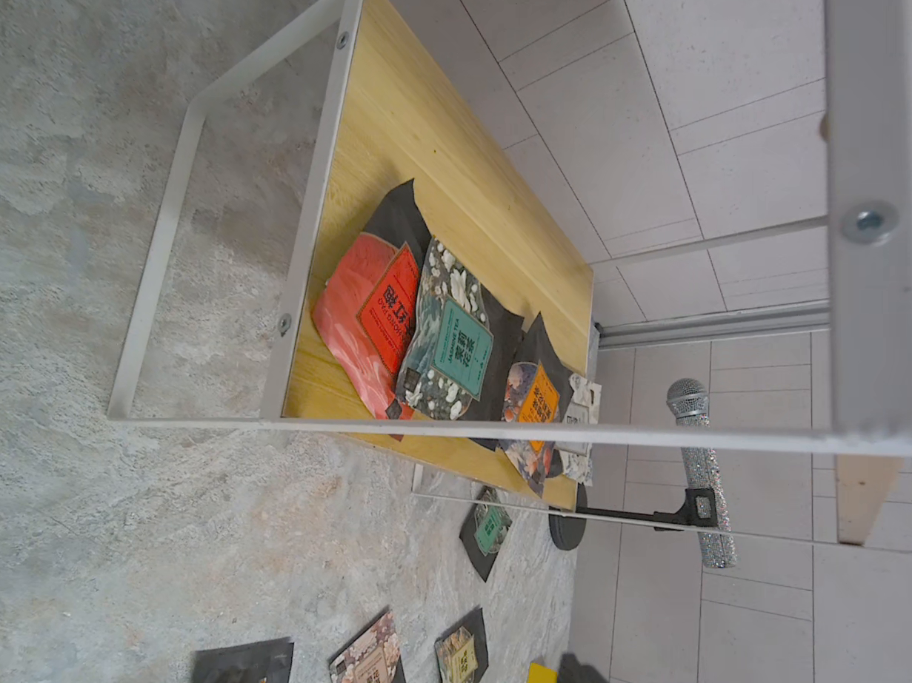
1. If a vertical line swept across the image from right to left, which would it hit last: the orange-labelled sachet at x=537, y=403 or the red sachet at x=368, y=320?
the red sachet
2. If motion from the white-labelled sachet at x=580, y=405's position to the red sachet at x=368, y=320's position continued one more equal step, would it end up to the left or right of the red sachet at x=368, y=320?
left
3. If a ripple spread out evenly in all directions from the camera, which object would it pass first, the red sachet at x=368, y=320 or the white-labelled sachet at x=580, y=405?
the red sachet
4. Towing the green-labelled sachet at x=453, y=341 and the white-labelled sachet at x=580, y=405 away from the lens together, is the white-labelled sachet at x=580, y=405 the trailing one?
no
